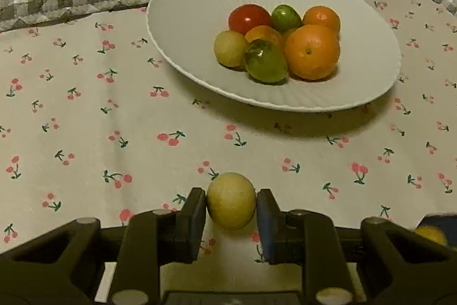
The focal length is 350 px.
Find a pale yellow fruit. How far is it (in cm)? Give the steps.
Pixel: (232, 197)
Edge pixels: (229, 172), (233, 230)
Size in pixels = √((233 - 229)² + (230 - 172)²) = 58 px
Actual size ≈ 2.6 cm
Distance = focal length × actual size / size in pixels = 350 × 2.6 / 58 = 15.7 cm
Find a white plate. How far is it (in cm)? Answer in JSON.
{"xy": [190, 8], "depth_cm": 28.8}
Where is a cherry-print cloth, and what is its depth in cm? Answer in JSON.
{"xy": [2, 139], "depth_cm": 20.6}
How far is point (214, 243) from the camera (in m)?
0.181
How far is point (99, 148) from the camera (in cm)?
21.0
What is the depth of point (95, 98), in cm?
23.7
